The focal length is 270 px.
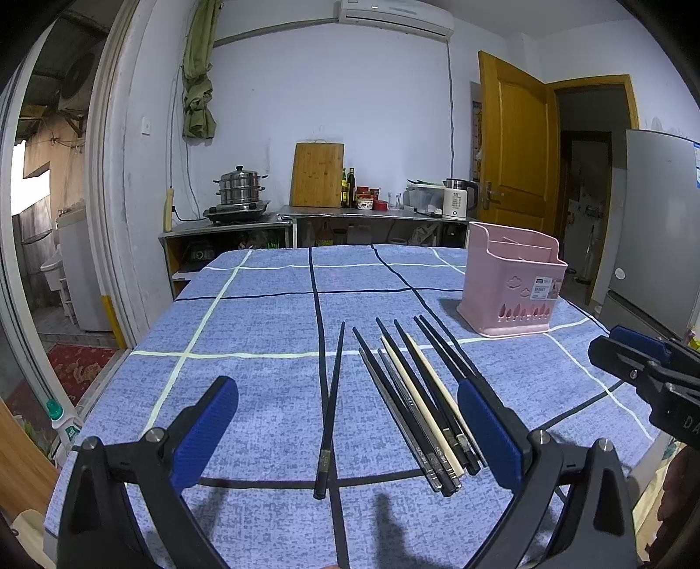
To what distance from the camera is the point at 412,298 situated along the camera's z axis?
42.5 cm

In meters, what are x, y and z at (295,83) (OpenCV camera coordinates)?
(-0.330, -1.426, 1.317)

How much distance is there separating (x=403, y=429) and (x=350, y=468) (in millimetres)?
57

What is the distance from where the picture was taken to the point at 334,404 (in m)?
0.225

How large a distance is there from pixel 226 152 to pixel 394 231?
4.110 ft

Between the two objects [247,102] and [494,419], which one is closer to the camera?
[494,419]

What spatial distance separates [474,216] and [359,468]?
1.657 metres

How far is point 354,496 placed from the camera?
0.144 m

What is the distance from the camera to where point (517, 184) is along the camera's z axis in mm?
1423

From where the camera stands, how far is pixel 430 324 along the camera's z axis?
0.349 meters

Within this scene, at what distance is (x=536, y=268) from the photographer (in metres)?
0.288

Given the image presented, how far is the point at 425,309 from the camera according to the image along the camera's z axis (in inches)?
15.48

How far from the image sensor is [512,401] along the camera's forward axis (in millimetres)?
215

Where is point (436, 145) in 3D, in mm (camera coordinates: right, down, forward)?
(638, -1100, 1602)

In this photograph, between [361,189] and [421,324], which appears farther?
[361,189]

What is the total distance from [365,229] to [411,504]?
166.8 centimetres

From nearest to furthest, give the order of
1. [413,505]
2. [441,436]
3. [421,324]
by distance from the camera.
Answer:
1. [413,505]
2. [441,436]
3. [421,324]

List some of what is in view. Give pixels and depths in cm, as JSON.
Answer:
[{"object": "yellow door", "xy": [517, 152], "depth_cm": 133.1}, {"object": "wooden cutting board", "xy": [318, 175], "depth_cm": 156.0}, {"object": "electric kettle", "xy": [456, 202], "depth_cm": 134.8}, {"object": "steamer pot", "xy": [239, 186], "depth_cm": 127.5}, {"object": "steel counter", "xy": [372, 215], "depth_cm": 132.4}]
